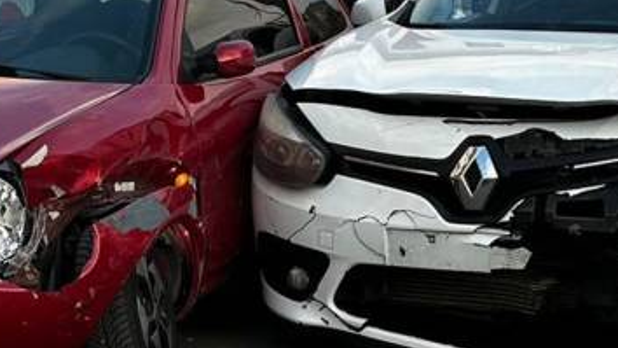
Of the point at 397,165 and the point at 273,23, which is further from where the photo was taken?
the point at 273,23

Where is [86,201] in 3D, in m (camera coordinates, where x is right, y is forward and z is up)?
(-0.66, 3.97, -0.08)

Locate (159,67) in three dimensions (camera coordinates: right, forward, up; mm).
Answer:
(-514, 4610, 367)

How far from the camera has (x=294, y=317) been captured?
4.52 metres

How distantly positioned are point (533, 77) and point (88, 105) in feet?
4.69

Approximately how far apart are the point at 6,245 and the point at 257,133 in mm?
1253

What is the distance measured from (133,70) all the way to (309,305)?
100cm

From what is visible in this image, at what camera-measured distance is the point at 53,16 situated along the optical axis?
483cm

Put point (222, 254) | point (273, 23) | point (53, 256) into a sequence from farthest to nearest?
point (273, 23) > point (222, 254) > point (53, 256)

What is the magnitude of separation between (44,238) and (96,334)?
38cm

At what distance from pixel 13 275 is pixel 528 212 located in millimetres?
1514

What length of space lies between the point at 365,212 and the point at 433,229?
0.82 feet

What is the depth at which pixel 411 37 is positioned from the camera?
5225 millimetres

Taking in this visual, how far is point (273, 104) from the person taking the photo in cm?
475

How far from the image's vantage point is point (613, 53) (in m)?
4.59

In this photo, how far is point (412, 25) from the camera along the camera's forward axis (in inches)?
217

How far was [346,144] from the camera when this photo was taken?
4377 millimetres

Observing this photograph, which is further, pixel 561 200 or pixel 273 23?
pixel 273 23

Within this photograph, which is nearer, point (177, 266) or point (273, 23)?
point (177, 266)

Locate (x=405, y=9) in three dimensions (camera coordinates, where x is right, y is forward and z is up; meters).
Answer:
(0.42, 5.74, 0.71)

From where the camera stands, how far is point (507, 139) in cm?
413

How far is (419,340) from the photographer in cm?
432

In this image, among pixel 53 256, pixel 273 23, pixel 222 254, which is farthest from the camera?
pixel 273 23
